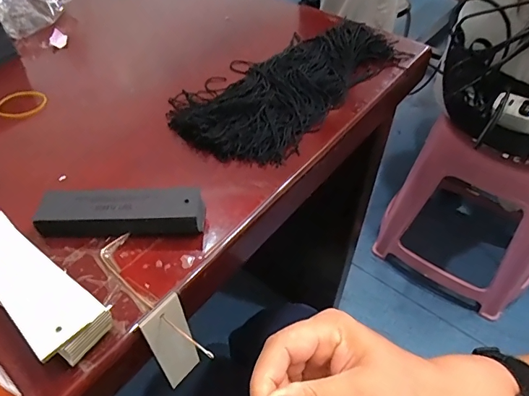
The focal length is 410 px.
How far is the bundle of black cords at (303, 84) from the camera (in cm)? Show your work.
Edge pixels: (195, 148), (390, 37)
Actual size ≈ 24.9 cm
Size in pixels = √((390 − 195)² + (148 − 37)²) = 224 px
Depth = focal length × actual size / size in pixels = 410 × 24.9 / 224 = 45.6 cm
